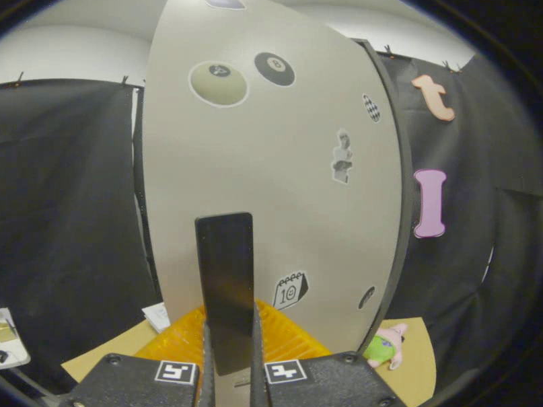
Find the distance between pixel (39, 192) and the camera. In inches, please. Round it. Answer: 20 inches
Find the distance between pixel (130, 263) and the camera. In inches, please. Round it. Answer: 35 inches
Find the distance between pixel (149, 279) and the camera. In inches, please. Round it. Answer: 39 inches
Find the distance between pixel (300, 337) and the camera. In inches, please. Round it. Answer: 4 inches
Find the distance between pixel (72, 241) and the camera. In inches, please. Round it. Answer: 26 inches
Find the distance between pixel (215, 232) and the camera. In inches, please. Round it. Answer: 4 inches
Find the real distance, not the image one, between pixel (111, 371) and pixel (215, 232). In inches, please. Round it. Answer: 3 inches
